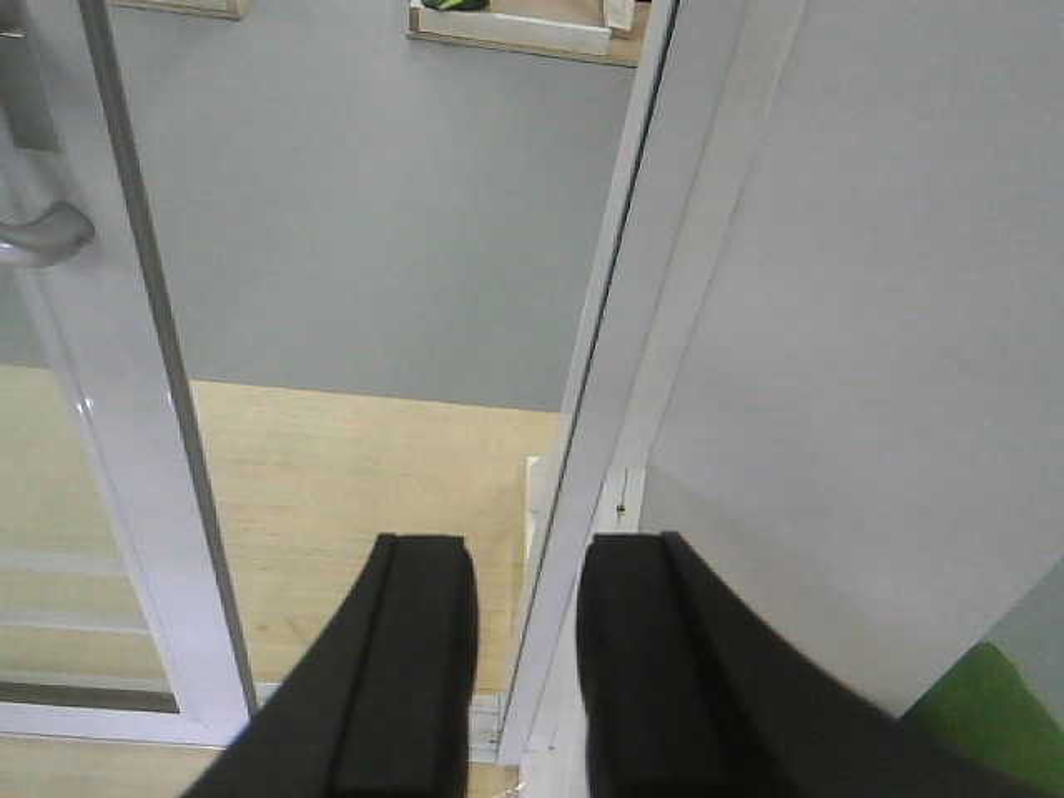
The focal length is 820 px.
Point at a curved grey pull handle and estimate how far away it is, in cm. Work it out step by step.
Location: (35, 245)
Edges: (38, 220), (53, 262)
Size in pixels = sqrt((53 - 38)^2 + (262 - 220)^2) = 45 px
Real size: about 2.5 cm
Distance = focal length * real size / size in pixels = 820 * 2.5 / 45 = 45.6 cm
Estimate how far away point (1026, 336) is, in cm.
55.4
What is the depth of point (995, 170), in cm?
47.0
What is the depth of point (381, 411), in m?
1.423
